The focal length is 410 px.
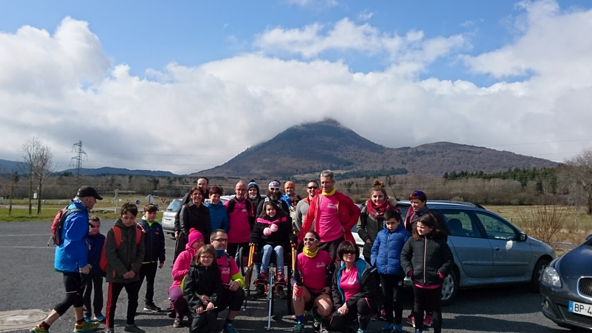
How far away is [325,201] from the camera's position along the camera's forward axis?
6.26 m

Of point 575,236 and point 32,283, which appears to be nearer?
point 32,283

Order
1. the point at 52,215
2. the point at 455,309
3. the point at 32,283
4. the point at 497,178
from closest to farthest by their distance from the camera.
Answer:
1. the point at 455,309
2. the point at 32,283
3. the point at 52,215
4. the point at 497,178

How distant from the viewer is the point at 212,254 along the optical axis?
5085 millimetres

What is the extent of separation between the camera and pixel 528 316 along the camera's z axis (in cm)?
636

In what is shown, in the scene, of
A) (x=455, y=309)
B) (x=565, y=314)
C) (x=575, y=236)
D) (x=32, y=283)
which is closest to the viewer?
(x=565, y=314)

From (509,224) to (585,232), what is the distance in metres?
14.0

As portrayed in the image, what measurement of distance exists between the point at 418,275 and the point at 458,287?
2.13m

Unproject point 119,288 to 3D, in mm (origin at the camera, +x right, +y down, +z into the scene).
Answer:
(-2253, 1560, 5171)

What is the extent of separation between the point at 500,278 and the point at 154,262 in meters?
5.90

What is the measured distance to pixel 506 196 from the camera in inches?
1490

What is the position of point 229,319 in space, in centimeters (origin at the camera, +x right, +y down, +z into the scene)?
(-86, 195, 521)

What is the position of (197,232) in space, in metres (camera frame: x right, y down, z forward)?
(-1.36, 0.92, 5.68)

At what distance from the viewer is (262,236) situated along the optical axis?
6560 mm

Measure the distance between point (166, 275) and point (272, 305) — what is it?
15.1 ft

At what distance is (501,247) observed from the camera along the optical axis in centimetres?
738

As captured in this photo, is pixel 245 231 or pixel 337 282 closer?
pixel 337 282

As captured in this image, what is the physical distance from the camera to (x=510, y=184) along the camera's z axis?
4218 cm

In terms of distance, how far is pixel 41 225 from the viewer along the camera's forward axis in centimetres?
2267

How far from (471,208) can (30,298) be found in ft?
25.6

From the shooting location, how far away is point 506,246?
7.06 meters

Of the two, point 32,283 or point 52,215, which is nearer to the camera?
point 32,283

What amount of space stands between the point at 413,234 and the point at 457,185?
41780mm
